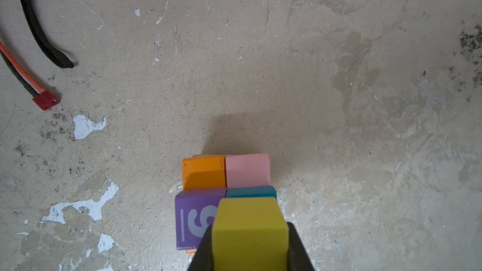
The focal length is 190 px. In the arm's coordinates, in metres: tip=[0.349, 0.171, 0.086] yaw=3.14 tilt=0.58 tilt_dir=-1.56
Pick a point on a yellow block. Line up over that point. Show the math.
Yellow block: pixel (249, 250)
Going straight down, the gripper lands at: (243, 237)
Gap right in the image ≈ 0.002 m
Gap up in the image ≈ 0.007 m, after correcting for the viewing angle (in raw pixels, the point is below the landing spot)
Image right, in the arm's axes = (cos(yaw), sin(yaw)) = (cos(3.14), sin(3.14)) = (-1.000, 0.002)
Image up, in the arm's axes = (-sin(yaw), cos(yaw)) = (-0.002, -1.000)
Move = gap right × image right + gap up × image up = 0.002 × (-1.000, 0.002) + 0.007 × (-0.002, -1.000) = (-0.002, -0.007) m
Goal = tip + move = (0.349, 0.171) + (-0.002, -0.007) = (0.347, 0.164) m
Length of the move = √((-0.002)² + (-0.007)²) = 0.007 m
Lined up before the move (within 0.02 m)? 0.007 < 0.02, so yes
